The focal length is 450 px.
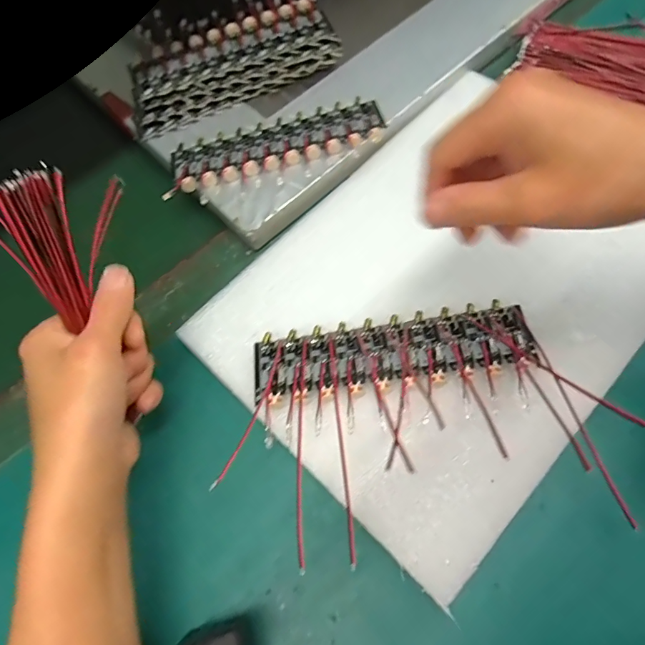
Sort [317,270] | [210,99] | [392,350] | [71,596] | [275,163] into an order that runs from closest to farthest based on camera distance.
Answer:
[71,596]
[392,350]
[317,270]
[275,163]
[210,99]

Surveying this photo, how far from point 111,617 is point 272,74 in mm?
371

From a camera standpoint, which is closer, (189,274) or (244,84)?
(189,274)

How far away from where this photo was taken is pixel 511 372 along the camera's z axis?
249 millimetres

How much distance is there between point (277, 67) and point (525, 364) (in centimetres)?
29.7

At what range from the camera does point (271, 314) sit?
0.290 metres

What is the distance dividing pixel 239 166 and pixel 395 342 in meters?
0.178

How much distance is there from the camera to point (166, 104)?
35.9cm

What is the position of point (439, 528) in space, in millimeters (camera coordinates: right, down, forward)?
(60, 105, 229)

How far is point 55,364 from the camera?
21.1 cm

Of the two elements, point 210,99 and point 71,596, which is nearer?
point 71,596

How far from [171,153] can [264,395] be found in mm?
214

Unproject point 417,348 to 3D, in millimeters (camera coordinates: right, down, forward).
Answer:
(57, 15, 267)

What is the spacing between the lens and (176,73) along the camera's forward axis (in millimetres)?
358

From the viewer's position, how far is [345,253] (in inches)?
11.76

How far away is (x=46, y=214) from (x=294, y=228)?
15.6 cm

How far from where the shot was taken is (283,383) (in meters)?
0.268

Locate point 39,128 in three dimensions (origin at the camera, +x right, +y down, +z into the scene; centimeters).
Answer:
(-43.0, -29.6, 68.8)

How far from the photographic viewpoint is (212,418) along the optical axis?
0.295m

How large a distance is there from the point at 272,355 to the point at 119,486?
0.107m

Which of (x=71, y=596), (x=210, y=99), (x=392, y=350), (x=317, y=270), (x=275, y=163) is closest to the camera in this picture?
(x=71, y=596)

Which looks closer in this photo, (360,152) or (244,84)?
(360,152)

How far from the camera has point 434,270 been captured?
27.7cm
